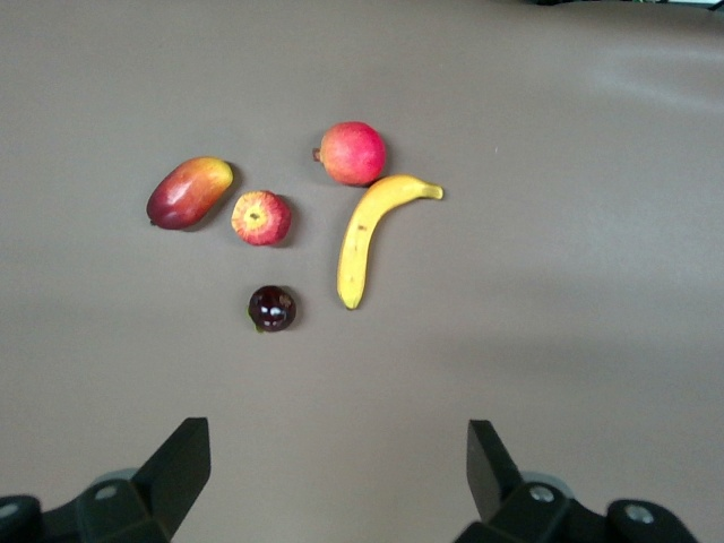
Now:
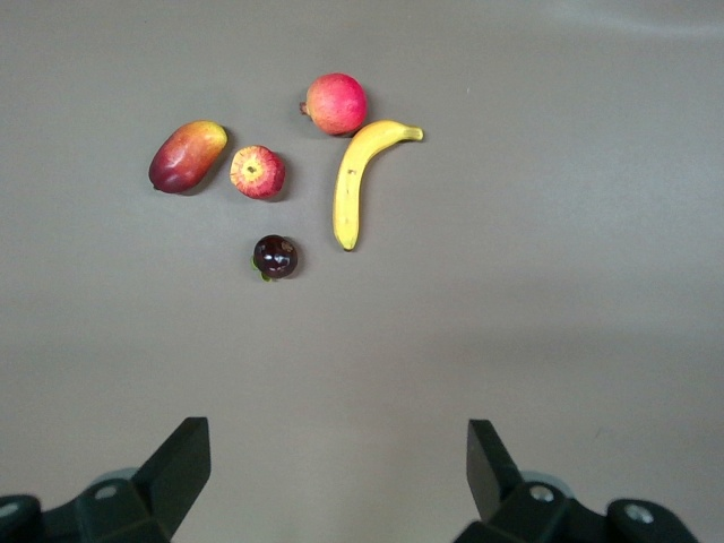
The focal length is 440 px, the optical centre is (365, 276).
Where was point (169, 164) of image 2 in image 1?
[168, 201]
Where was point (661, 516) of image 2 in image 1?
on the gripper
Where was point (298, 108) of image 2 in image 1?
[311, 153]
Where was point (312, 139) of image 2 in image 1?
[324, 186]
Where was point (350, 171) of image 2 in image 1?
[360, 227]
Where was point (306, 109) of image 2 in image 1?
[319, 156]
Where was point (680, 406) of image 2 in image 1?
[698, 513]
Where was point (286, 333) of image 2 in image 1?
[277, 387]
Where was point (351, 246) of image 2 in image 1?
[354, 305]
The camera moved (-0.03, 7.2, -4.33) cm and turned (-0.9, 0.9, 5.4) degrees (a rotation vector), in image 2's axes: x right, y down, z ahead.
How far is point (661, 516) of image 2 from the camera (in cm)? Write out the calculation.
In image 1: it moves with the camera, so can't triangulate
Depth: about 9.5 cm
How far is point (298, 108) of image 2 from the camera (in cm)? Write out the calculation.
In image 1: (311, 153)
Lens distortion: small
With the camera's turn undone = (311, 153) rotated by (0.9, -0.9, -5.4) degrees = (292, 151)
Parallax in y = 151 - 108 = 43 px
Pixels from centre = 151 - 276 = -125 px
Depth = (focal length * move down - pixels from centre * move ahead) / parallax = (440 * 7.2 - (-125) * (-4.33)) / 43 = (3168 - 541.25) / 43 = 2626.75 / 43 = 61.1 cm
